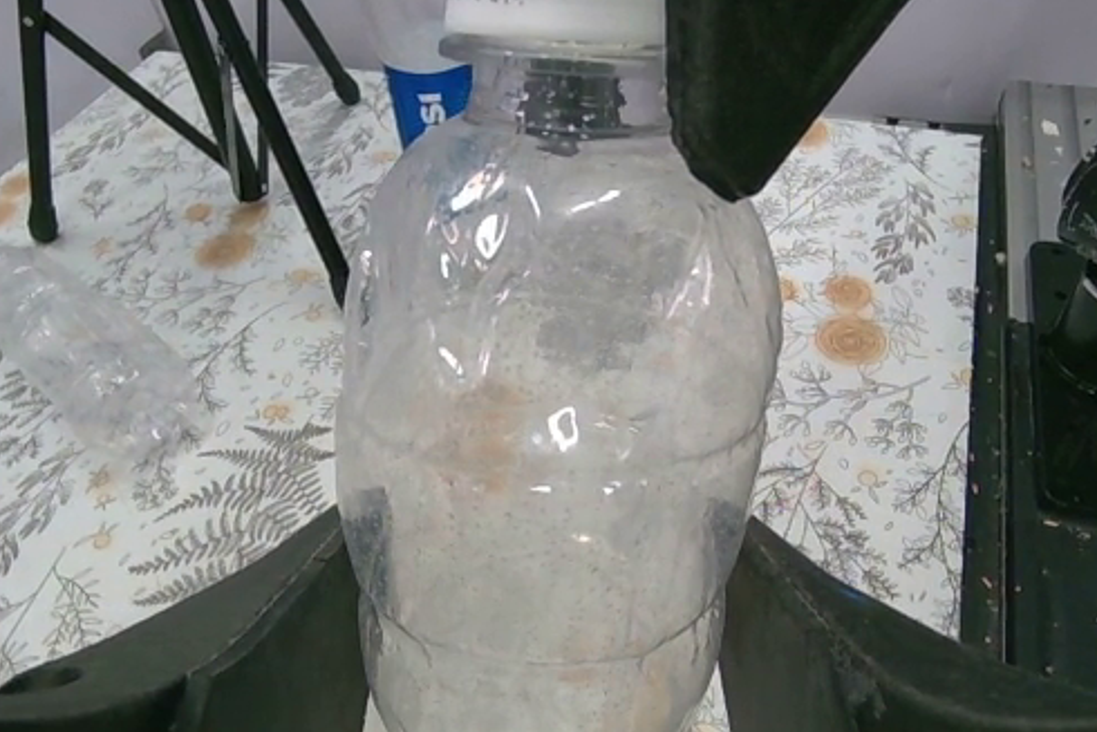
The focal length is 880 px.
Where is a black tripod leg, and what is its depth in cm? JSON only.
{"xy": [249, 193], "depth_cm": 60.6}
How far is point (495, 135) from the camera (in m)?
0.096
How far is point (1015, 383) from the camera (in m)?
0.459
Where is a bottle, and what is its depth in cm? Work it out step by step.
Pixel: (115, 381)
Edges: (43, 392), (126, 310)
Size in pixels = √((126 − 43)² + (392 − 310)²) = 117 px
True size ≈ 7.1 cm
Depth = focal length × true size ÷ size in pixels = 880 × 7.1 ÷ 117 = 53.4 cm
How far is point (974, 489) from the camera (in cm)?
42.0
